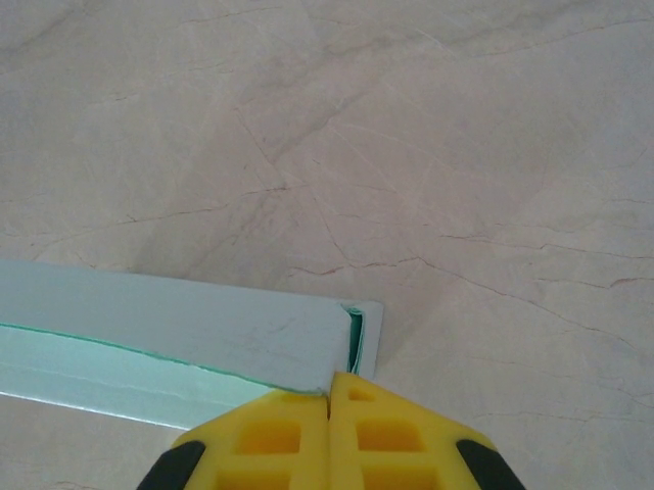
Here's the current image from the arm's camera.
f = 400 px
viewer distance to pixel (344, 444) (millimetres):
63
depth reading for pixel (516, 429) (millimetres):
192
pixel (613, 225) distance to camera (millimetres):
191
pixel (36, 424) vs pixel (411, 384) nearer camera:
pixel (411, 384)
